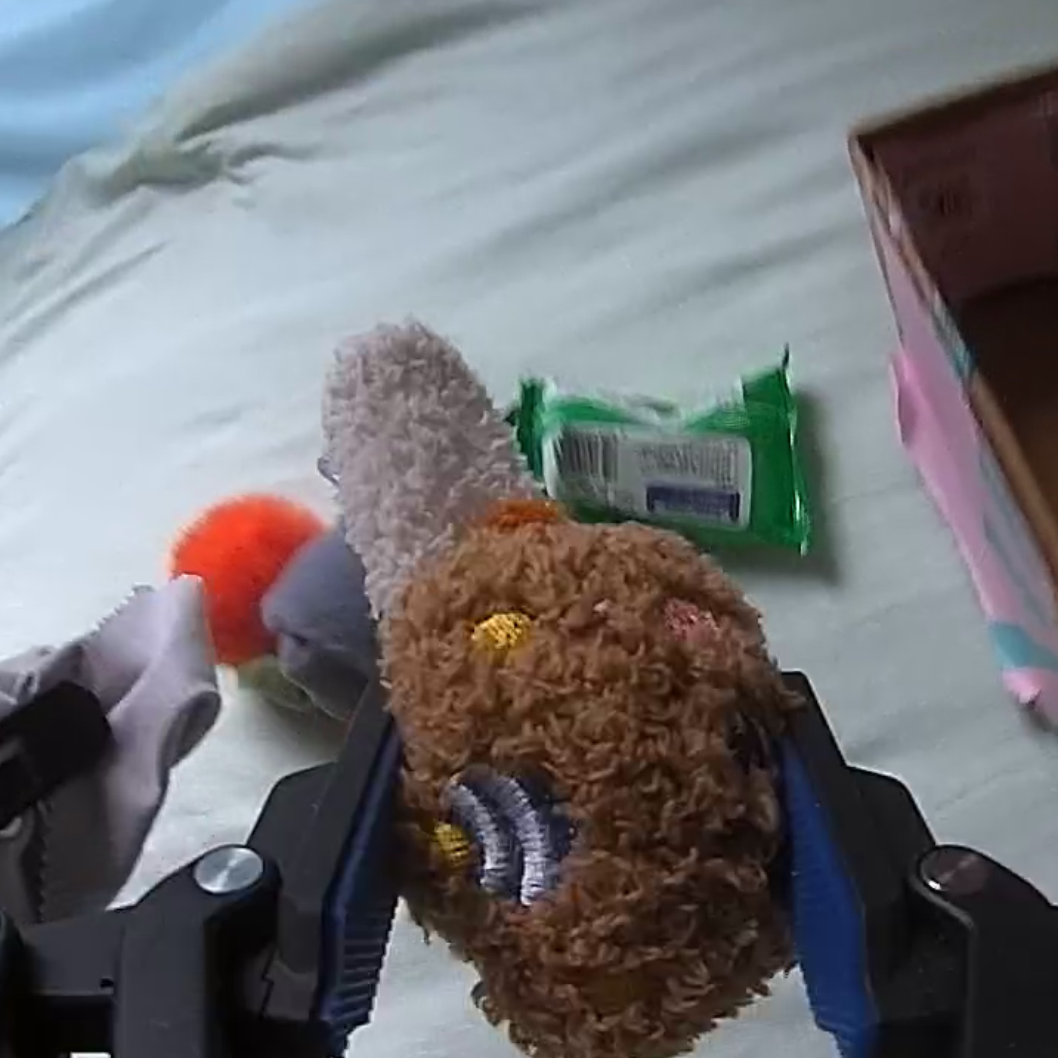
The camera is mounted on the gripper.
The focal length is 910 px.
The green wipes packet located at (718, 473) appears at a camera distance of 0.305 m.
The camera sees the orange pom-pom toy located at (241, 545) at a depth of 0.334 m.
